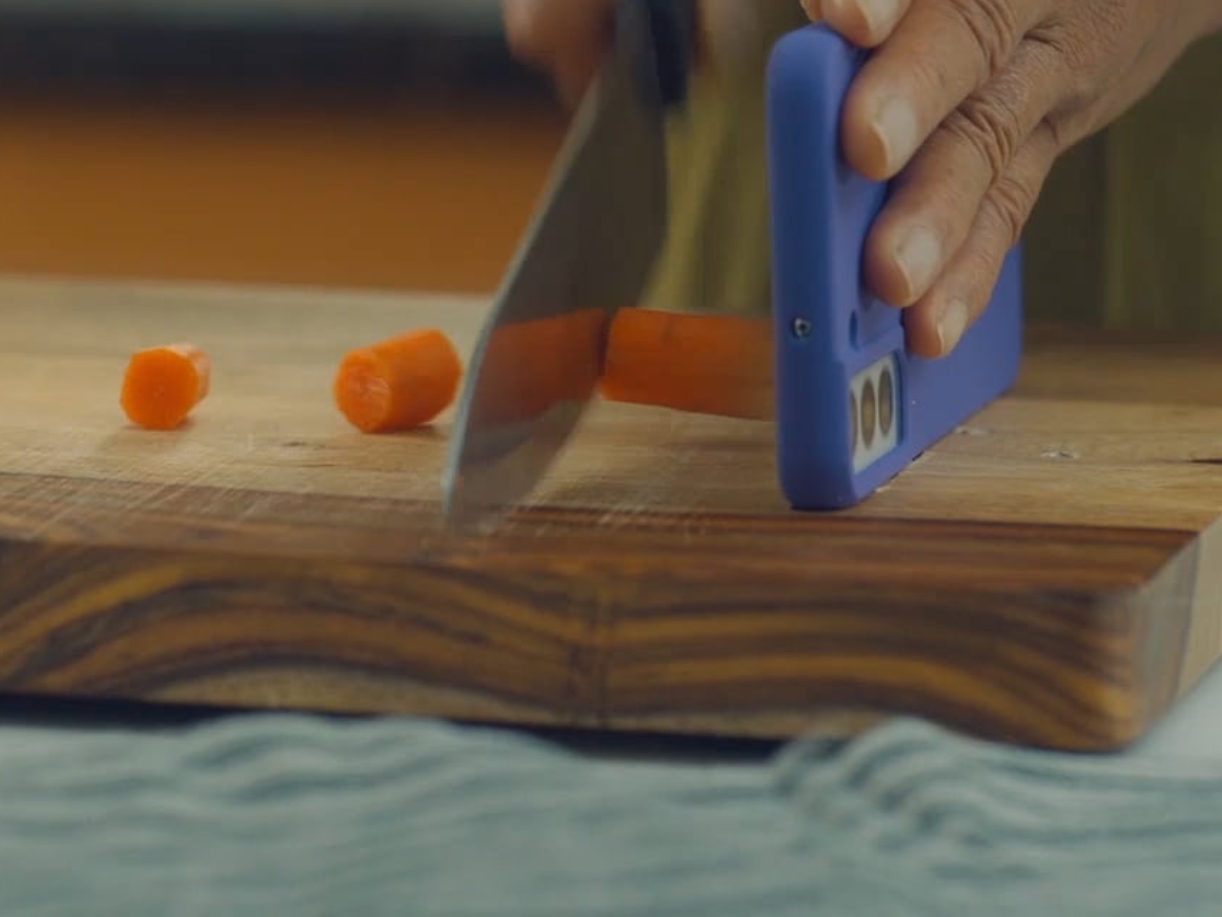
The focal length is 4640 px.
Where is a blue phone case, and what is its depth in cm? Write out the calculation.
Location: (835, 310)
Edges: (796, 33), (890, 475)
Size in the image = √((890 − 796)² + (475 − 33)²) = 452 px
Actual size ≈ 11.1 cm
Distance from the camera = focal length × actual size ÷ size in the image = 4640 × 11.1 ÷ 452 = 113.9 cm
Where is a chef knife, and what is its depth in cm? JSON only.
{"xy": [577, 256], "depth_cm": 123.9}
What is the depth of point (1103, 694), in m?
1.07
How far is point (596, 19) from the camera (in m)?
1.31
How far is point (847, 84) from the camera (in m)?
1.12
